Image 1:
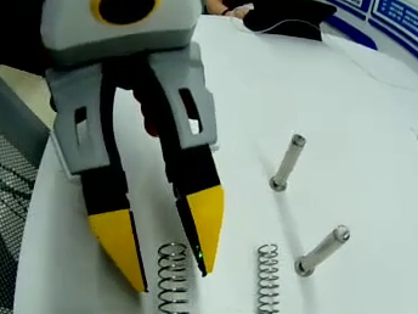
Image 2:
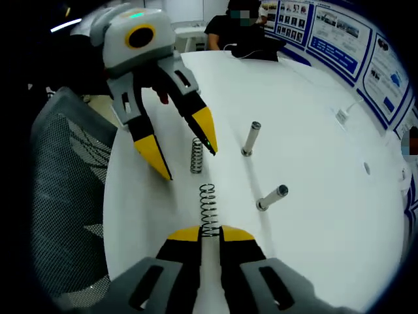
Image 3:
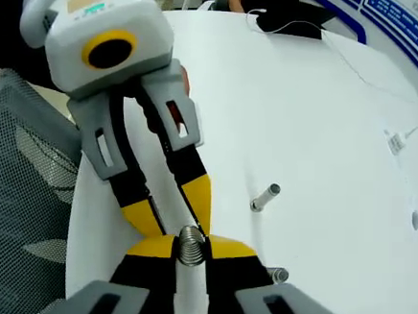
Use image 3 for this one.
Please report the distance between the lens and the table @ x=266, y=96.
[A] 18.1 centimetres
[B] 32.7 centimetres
B
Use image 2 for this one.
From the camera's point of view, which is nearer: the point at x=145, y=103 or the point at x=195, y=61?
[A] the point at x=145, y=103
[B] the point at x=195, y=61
A
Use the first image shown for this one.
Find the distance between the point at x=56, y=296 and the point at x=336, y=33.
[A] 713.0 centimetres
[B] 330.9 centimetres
B
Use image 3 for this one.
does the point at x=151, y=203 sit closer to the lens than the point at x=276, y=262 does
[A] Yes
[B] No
A
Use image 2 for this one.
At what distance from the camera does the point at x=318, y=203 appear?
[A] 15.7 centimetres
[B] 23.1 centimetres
A
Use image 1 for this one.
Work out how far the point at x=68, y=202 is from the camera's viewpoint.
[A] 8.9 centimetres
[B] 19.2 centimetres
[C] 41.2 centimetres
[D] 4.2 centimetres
B
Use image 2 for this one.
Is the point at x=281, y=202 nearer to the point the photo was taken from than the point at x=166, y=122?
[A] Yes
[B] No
A
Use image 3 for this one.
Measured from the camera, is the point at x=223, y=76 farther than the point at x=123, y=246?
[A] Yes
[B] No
A
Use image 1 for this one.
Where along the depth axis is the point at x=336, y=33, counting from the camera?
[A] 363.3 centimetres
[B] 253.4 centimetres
B
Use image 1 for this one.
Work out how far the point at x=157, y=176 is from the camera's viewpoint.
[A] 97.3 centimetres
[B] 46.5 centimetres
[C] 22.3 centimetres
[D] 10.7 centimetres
C
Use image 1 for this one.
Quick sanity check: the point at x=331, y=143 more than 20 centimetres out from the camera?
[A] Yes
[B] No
A
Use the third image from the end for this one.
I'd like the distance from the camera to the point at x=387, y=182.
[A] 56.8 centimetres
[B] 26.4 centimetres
B
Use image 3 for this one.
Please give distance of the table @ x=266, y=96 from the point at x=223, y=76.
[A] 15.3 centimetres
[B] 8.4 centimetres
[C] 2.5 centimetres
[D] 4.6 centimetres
B
